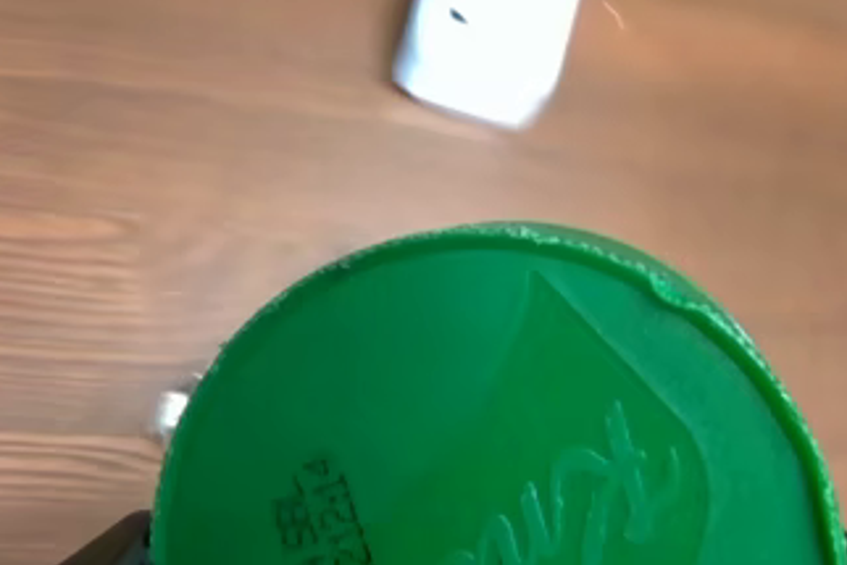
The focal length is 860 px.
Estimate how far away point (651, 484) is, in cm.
7.7
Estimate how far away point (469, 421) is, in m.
0.079
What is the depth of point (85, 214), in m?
0.490
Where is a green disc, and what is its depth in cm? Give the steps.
Position in the image: (495, 537)
Opposite edges: (161, 478), (827, 478)
Size in the image = 827 - 161 = 666 px
True size ≈ 6.3 cm
Distance = focal length * true size / size in the image = 860 * 6.3 / 666 = 8.1 cm
